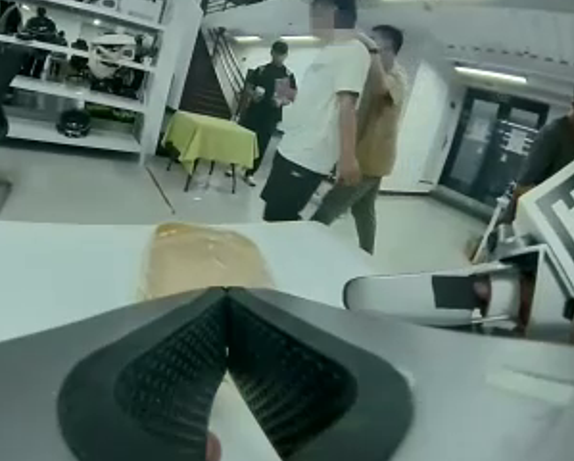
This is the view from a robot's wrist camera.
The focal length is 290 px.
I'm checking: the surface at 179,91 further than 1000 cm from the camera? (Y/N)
N

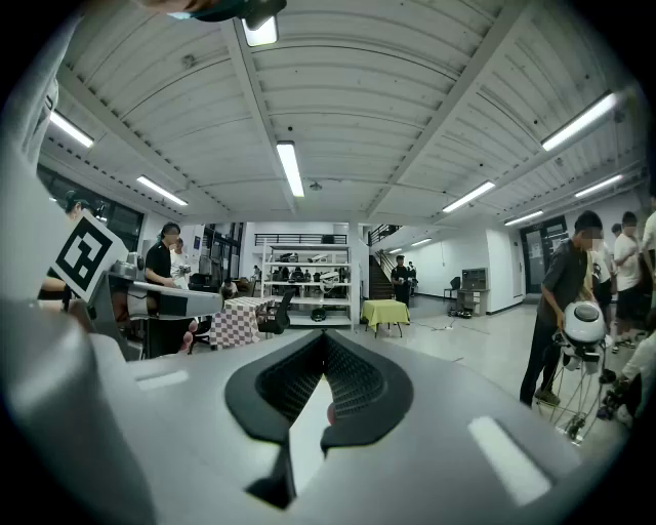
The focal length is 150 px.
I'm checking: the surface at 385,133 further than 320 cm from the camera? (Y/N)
N

